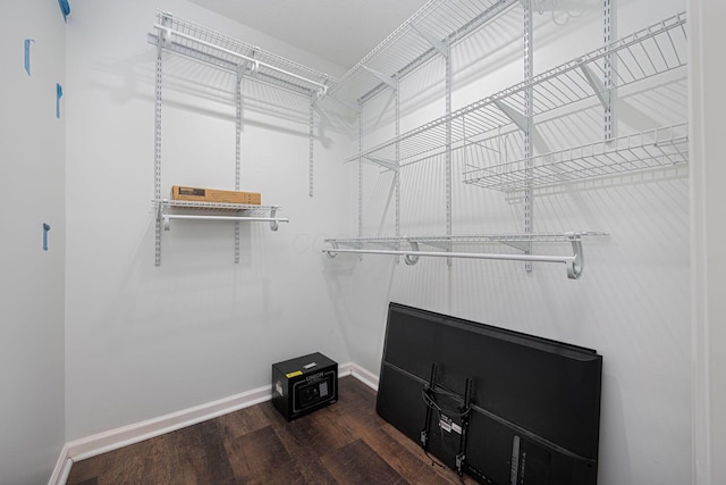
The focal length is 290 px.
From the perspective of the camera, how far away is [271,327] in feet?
7.36

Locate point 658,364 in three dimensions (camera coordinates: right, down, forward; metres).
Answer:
(1.10, 0.45, 1.08)

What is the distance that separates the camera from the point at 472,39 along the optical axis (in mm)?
1726

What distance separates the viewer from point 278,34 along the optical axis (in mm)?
2172

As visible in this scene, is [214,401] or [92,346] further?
[214,401]

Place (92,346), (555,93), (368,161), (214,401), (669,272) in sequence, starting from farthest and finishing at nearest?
(368,161), (214,401), (92,346), (555,93), (669,272)

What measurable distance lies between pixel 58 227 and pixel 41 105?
58cm

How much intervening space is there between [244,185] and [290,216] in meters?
0.41

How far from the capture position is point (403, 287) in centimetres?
216

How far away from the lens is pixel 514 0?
59.2 inches

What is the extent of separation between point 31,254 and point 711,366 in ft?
6.64

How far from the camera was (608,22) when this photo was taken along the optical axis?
1187mm

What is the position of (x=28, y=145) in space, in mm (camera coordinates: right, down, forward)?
(-1303, -376, 1133)

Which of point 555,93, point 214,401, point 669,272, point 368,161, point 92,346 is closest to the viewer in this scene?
point 669,272

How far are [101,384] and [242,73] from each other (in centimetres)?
213

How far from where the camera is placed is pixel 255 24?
2068 millimetres

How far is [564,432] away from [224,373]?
6.56ft

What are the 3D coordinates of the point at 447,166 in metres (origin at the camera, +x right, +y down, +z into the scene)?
(0.54, -0.49, 1.87)

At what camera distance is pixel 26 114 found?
110 cm

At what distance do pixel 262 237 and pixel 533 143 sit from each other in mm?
1834

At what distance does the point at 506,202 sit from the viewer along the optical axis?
1.54 m

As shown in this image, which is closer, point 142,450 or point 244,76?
point 142,450

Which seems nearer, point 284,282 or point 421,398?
point 421,398
